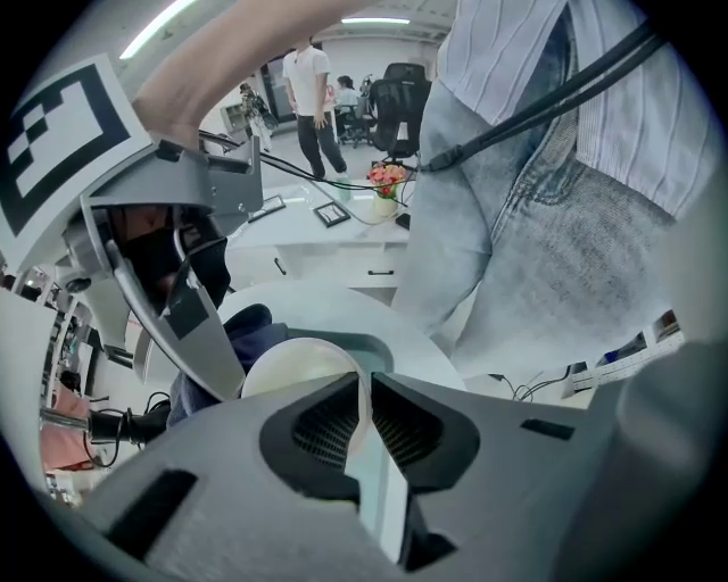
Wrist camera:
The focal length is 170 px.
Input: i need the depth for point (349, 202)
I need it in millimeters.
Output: About 762 mm.
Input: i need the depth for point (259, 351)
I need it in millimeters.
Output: About 118 mm.
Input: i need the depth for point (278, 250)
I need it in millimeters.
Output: About 703 mm.
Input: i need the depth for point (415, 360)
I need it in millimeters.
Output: About 180 mm.
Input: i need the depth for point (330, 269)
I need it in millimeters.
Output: About 858 mm.
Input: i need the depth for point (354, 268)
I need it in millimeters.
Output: About 853 mm.
